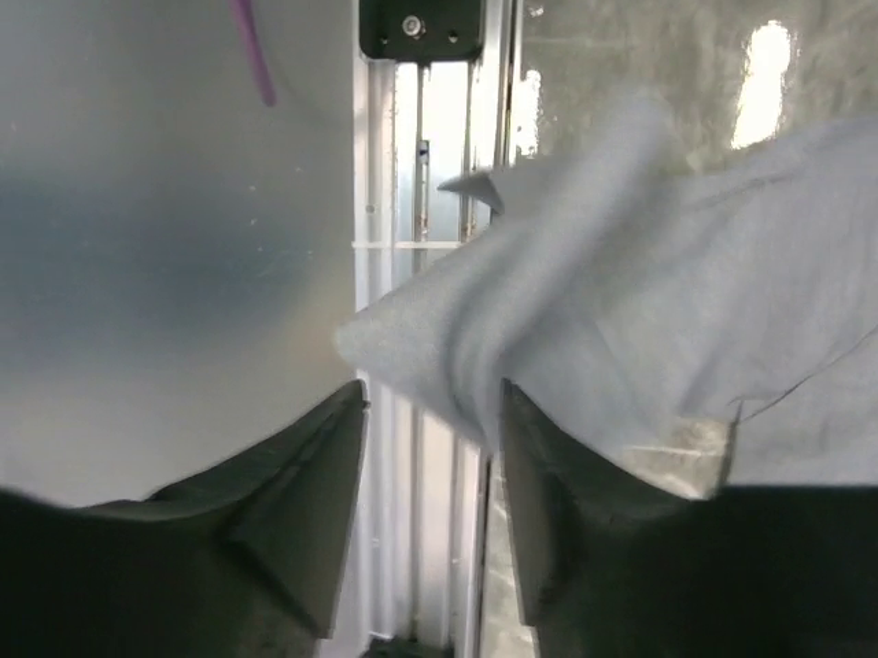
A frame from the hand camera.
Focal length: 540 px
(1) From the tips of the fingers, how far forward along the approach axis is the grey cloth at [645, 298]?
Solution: 11.9 cm or so.
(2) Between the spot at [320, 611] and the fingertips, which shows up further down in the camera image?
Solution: In the camera image, the spot at [320, 611] appears further down.
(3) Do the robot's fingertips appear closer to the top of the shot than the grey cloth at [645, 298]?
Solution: No.
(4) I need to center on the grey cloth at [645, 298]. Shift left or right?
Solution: I'm going with right.
